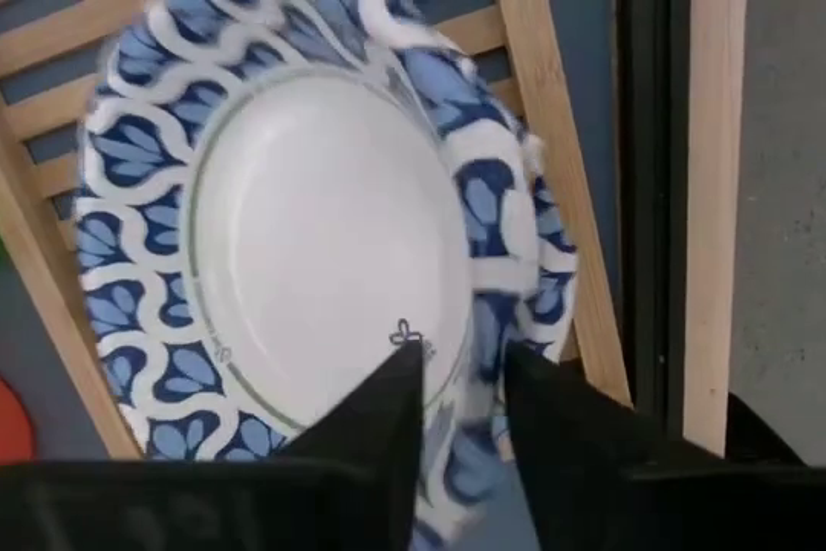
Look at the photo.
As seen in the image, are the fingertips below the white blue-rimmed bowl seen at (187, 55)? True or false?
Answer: true
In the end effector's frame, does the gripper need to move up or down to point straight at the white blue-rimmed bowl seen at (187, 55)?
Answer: up
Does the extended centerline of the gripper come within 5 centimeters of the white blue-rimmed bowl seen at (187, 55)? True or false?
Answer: false
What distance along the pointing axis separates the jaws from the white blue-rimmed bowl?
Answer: 6 centimeters
